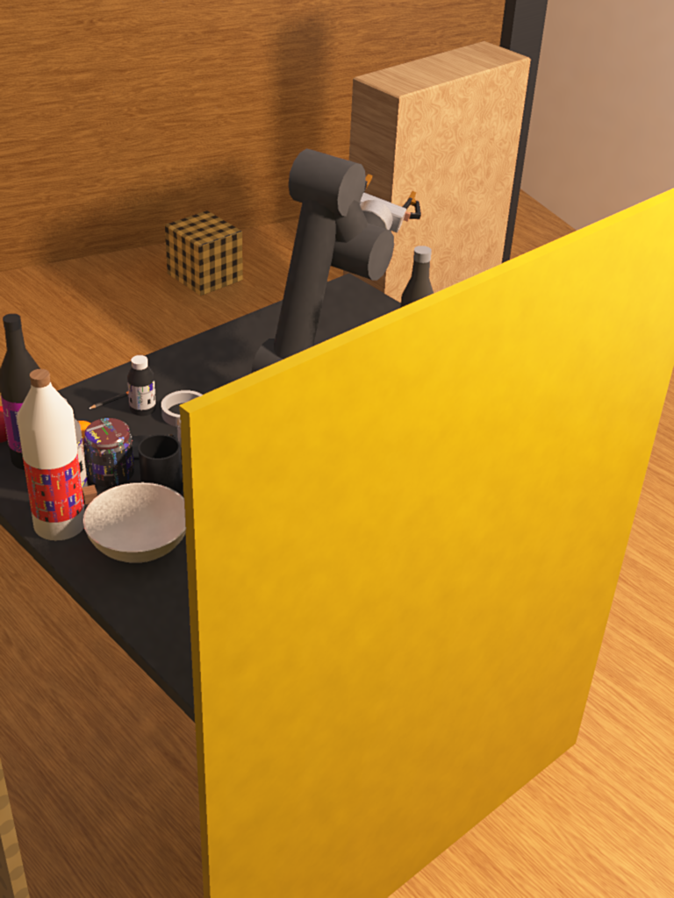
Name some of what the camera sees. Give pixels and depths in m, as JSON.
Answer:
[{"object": "bottle", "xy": [141, 387], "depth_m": 2.246}, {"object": "cube", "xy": [89, 494], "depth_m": 2.058}]

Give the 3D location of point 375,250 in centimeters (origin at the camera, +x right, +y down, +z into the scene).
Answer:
(6.9, -36.1, 212.2)

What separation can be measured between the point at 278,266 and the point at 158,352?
227.3cm

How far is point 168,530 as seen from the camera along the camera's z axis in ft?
6.590

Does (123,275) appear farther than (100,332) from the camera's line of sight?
Yes

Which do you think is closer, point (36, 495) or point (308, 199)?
point (36, 495)

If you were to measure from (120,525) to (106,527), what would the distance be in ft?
0.088

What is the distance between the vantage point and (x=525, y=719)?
2.532 metres

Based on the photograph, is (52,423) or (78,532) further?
(78,532)

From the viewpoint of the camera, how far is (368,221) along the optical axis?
2173 millimetres

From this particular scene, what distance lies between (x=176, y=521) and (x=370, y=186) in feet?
3.967

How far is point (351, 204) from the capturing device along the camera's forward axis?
210.5 centimetres

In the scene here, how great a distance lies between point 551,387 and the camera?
189.6 cm

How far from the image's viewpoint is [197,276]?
4416mm

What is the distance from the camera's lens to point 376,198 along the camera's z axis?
2.260m

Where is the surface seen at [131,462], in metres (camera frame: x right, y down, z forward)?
(-0.371, 0.025, 2.108)

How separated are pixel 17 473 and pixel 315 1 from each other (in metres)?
2.977

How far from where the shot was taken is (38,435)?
6.089 feet
